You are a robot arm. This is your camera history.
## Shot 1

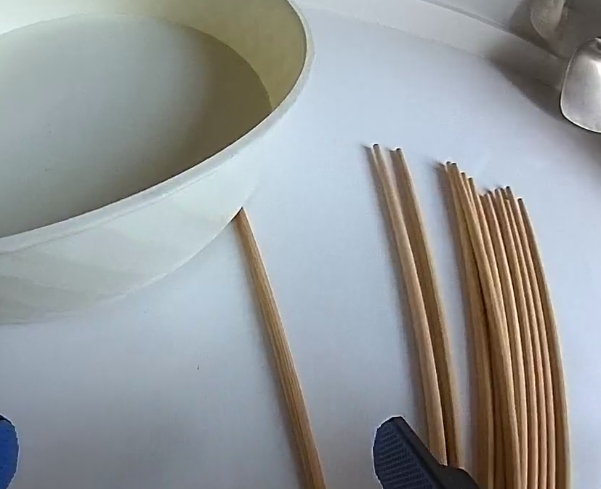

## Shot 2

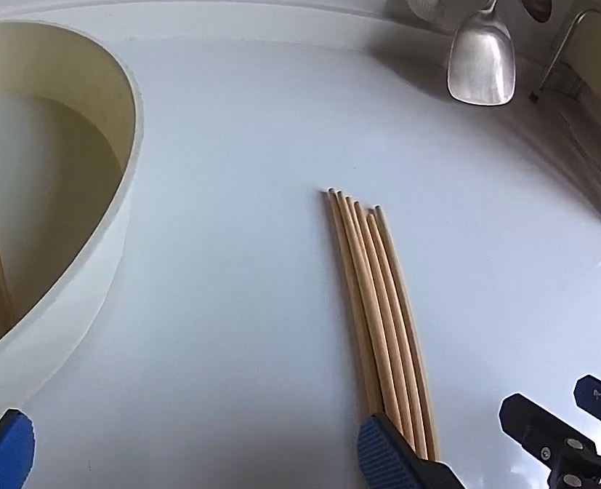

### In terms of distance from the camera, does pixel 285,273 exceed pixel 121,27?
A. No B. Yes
A

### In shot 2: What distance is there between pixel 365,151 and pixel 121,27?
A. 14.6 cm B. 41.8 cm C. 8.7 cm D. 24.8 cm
D

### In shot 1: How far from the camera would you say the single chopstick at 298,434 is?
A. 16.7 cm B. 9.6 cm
A

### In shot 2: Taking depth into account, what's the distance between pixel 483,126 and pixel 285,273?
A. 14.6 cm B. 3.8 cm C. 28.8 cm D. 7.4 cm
C

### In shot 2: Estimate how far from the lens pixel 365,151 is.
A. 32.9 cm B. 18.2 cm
A

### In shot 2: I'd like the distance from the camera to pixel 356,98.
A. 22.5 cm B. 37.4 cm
B

